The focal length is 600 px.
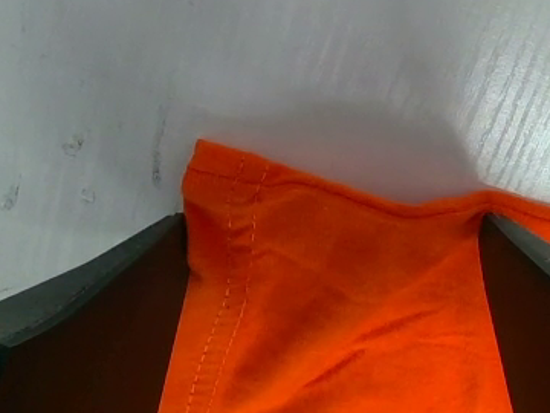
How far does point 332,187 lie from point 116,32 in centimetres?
6.2

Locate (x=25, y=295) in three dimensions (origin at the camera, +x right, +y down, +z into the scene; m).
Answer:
(-0.039, 0.014, 0.099)

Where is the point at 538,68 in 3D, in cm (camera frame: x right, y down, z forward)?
(6.2, -3.3, 13.4)

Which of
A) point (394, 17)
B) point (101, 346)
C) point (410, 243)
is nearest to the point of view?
point (101, 346)

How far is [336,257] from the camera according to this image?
0.522 ft

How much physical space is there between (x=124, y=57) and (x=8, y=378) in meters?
0.084

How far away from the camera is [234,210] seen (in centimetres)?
15.5

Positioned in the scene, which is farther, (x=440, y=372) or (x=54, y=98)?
(x=440, y=372)

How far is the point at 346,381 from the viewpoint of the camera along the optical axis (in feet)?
0.579

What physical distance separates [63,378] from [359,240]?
8.6 cm

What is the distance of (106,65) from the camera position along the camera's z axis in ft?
0.463

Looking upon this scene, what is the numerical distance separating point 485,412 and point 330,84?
0.110 meters

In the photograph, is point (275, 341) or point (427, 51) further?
point (275, 341)

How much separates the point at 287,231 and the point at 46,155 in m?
0.062

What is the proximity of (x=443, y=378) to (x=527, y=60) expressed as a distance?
94mm

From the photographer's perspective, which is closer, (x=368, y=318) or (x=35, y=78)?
(x=35, y=78)

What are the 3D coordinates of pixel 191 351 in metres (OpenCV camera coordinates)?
(-0.023, 0.040, 0.175)

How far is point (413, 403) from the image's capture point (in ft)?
0.587

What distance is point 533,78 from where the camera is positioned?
13.5cm

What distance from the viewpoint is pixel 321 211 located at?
154mm

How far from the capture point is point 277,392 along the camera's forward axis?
179 millimetres

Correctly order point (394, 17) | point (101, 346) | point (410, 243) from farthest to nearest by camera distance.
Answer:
point (410, 243), point (394, 17), point (101, 346)

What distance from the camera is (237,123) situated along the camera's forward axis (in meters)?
0.145
